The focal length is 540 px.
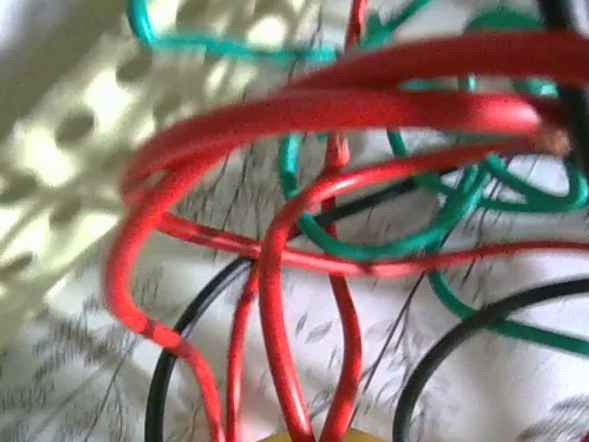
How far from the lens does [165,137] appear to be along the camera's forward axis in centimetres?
6.2

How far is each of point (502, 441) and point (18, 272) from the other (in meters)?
0.106

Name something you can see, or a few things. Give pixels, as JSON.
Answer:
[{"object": "red cable", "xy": [415, 107]}]

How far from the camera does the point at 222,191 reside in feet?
0.426

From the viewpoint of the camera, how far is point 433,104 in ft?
0.155

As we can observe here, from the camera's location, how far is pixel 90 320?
0.419 ft

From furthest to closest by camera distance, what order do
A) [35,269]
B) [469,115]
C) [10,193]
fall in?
[35,269], [10,193], [469,115]

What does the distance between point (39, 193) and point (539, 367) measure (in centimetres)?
10.5

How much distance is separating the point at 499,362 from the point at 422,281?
23mm

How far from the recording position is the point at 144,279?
0.128 meters

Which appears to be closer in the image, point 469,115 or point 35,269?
point 469,115

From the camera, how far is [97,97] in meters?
0.098

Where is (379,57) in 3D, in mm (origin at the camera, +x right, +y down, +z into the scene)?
(8, -15, 51)

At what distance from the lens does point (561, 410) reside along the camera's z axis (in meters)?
0.106

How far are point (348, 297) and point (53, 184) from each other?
0.200ft

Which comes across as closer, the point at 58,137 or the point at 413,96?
the point at 413,96

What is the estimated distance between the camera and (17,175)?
94 millimetres

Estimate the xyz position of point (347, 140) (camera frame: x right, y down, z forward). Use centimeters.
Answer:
(1.2, -1.9, 12.7)
